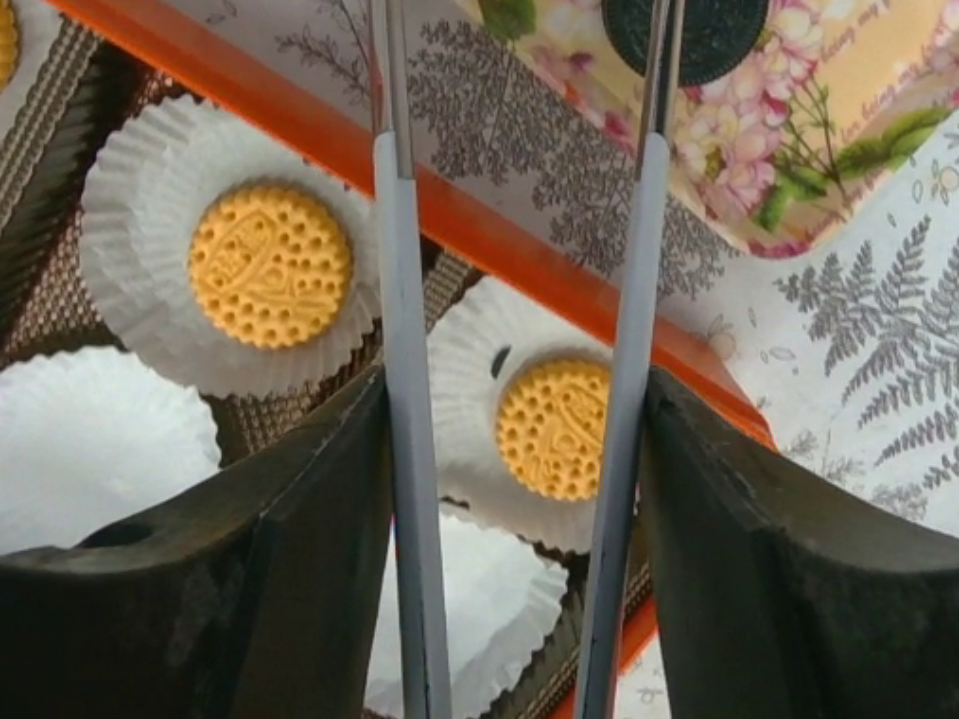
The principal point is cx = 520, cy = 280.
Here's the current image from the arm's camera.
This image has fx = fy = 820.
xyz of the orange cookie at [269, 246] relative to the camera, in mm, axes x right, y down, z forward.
(-73, -10, 238)

